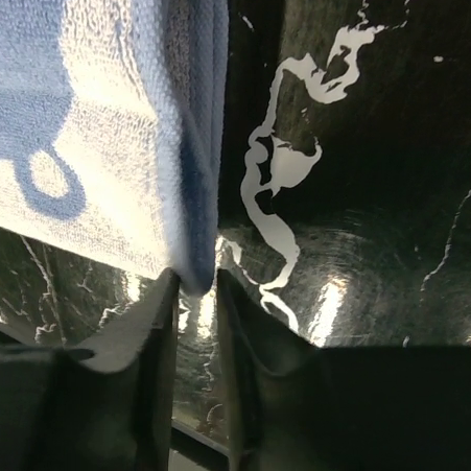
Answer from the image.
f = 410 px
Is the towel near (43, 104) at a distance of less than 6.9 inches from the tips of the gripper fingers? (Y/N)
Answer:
Y
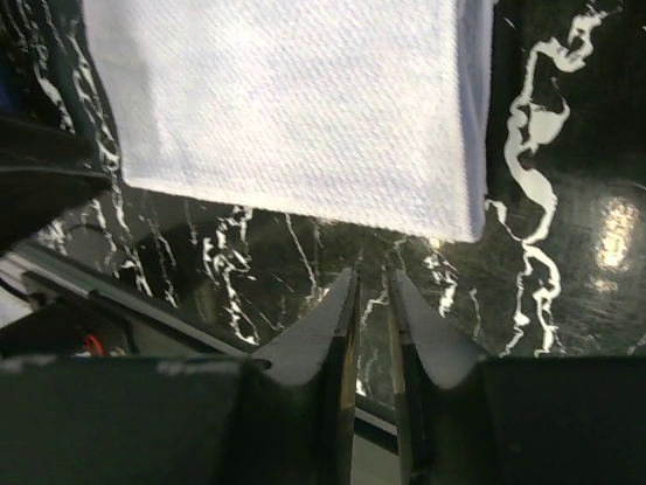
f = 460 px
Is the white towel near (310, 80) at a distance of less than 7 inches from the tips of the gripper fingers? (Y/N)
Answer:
Y
